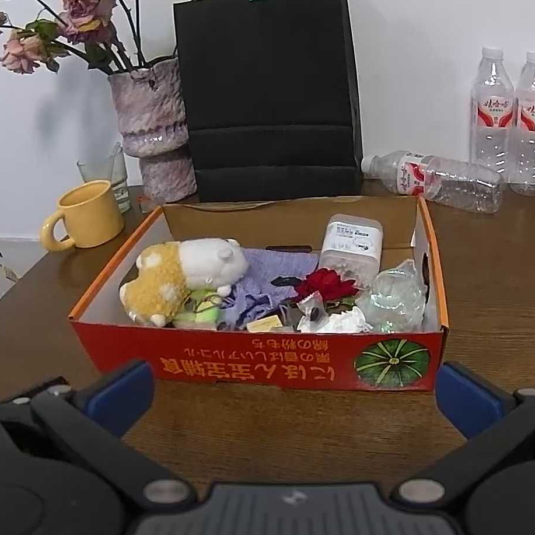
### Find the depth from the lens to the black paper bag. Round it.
around 56 cm

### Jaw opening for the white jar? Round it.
around 6 cm

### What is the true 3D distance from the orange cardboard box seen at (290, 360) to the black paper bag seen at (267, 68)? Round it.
around 41 cm

